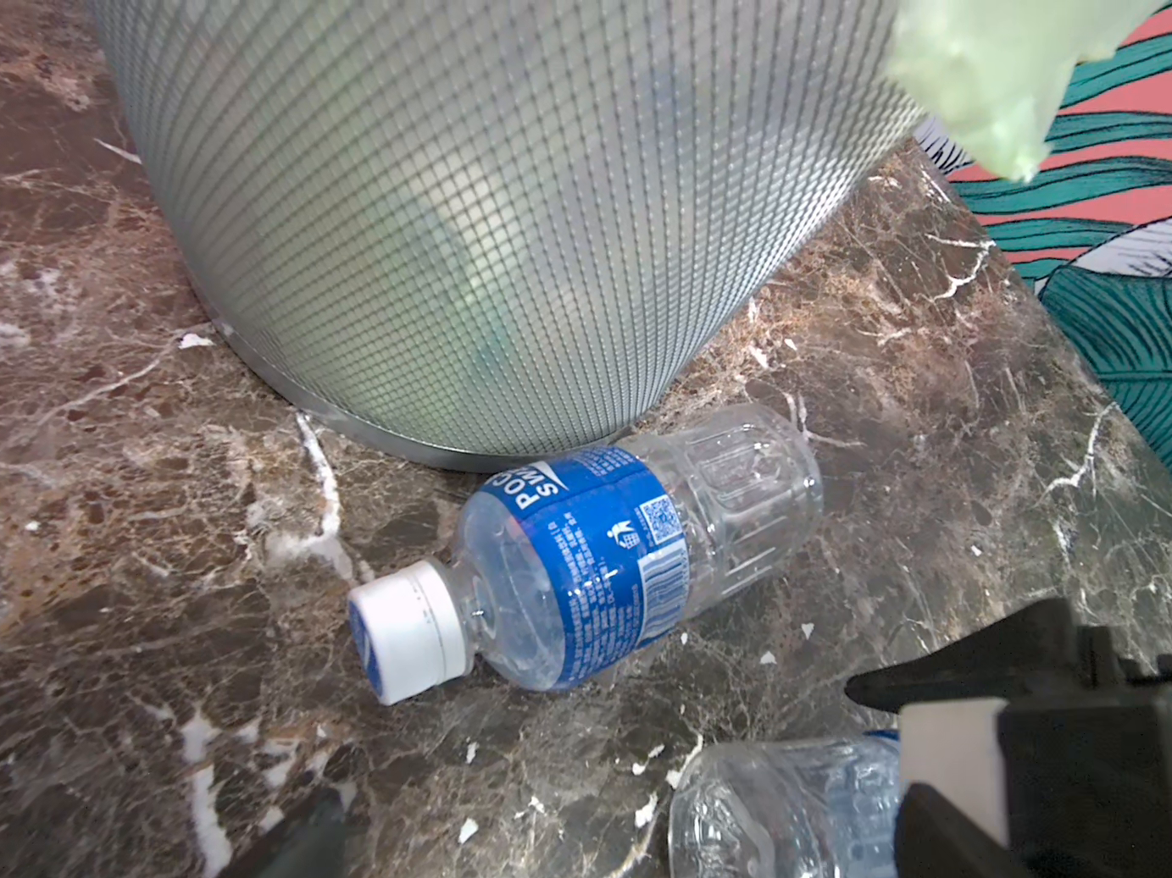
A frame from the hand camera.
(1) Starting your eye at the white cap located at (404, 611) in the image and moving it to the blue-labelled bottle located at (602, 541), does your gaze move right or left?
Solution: Right.
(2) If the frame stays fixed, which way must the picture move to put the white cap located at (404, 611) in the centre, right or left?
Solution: Right.
